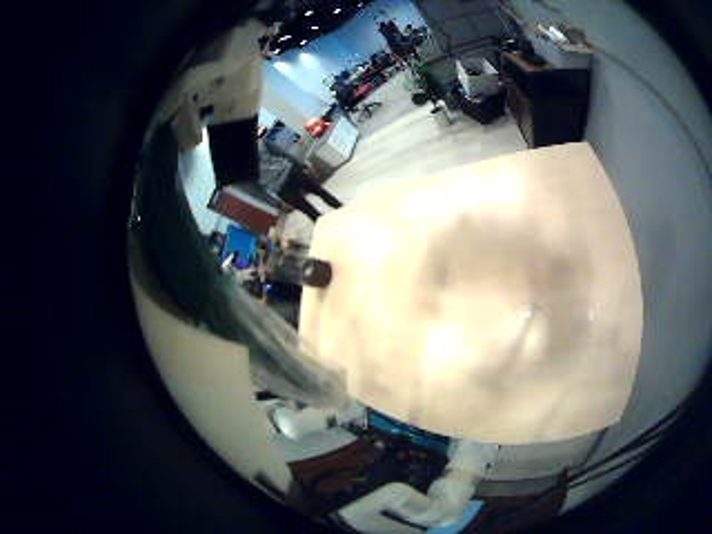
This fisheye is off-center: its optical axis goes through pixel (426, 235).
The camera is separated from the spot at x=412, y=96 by 127 cm.
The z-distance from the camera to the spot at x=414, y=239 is 48 cm.
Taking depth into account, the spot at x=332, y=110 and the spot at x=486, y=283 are 407 cm apart.
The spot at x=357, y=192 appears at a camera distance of 200 cm.
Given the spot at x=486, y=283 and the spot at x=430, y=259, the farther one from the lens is the spot at x=430, y=259.
